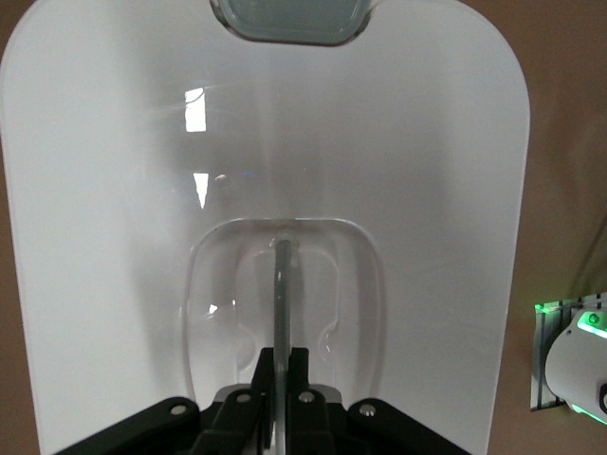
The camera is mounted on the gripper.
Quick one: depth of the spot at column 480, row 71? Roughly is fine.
Roughly 0.23 metres.
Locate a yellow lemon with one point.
I can't see the yellow lemon here.
